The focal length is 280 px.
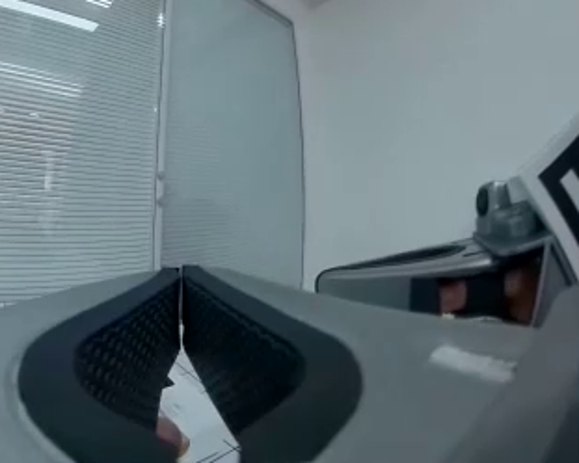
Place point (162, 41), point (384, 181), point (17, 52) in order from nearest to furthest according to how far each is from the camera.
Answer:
point (17, 52), point (162, 41), point (384, 181)

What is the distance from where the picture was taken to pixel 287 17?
1649 millimetres

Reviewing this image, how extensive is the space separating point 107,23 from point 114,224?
0.823m

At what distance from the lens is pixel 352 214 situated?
1.835 m

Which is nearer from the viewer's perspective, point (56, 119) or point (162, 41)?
point (56, 119)

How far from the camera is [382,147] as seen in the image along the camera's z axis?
1712 millimetres

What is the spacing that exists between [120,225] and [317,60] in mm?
1778

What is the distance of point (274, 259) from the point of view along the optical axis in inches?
66.32

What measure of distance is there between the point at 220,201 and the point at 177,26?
2.872 ft

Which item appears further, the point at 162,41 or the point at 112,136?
the point at 162,41

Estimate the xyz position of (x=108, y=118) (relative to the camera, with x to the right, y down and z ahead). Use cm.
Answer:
(-65.0, -38.9, 82.0)

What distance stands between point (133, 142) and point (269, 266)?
39.90 inches

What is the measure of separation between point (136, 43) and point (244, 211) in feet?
3.159

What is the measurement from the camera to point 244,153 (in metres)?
1.407

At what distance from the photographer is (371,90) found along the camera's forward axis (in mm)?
1702

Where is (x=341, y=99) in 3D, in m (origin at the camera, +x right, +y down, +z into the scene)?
(0.390, -0.849, 1.807)

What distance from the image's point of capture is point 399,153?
1670 millimetres

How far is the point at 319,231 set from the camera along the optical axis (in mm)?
1962

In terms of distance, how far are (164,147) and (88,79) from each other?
1.374 feet

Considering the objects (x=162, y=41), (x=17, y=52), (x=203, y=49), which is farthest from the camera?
(x=203, y=49)

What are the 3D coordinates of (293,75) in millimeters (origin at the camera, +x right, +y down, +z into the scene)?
(77, -1020, 1724)

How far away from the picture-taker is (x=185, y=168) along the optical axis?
44.29 inches

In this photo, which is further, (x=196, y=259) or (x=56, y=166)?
(x=196, y=259)
